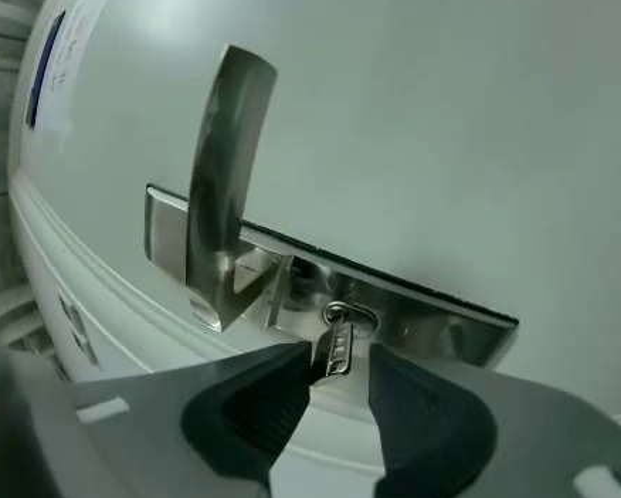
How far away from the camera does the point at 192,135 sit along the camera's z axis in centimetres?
15.0

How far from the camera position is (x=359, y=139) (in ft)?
0.387

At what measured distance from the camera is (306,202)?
0.138m

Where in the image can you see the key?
(339, 344)

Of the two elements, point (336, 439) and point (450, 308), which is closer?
point (450, 308)

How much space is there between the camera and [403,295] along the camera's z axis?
128mm

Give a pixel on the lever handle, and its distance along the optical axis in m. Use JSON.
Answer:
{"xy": [226, 166], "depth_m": 0.076}

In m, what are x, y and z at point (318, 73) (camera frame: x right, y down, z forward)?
(0.001, -0.111, 0.112)

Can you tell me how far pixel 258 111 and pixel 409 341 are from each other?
0.164m

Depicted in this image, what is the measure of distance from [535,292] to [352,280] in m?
0.142

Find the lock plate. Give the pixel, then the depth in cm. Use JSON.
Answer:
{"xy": [443, 321], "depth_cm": 12.6}

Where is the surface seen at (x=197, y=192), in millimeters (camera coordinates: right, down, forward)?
(-43, -21, 77)

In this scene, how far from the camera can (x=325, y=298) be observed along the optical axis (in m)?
0.142

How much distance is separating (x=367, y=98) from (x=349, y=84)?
0.049 ft

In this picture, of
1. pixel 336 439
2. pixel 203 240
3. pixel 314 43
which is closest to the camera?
pixel 203 240

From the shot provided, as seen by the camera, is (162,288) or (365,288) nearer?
(365,288)

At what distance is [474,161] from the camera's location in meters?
0.100

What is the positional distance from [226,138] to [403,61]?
0.375 feet

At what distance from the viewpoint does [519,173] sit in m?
0.092

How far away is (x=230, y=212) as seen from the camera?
3.39 inches
